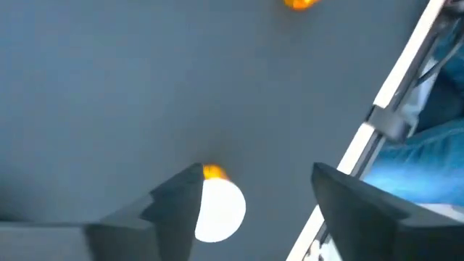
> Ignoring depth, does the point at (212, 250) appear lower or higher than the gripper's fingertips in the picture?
The point at (212, 250) is lower in the picture.
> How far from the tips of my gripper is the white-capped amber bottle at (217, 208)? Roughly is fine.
Right now, the white-capped amber bottle at (217, 208) is 76 millimeters from the gripper tips.
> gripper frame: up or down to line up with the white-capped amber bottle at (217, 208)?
To aim directly at the white-capped amber bottle at (217, 208), the end effector must shift, in its own frame, down.
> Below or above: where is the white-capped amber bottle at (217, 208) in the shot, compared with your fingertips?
In the shot, the white-capped amber bottle at (217, 208) is below the fingertips.
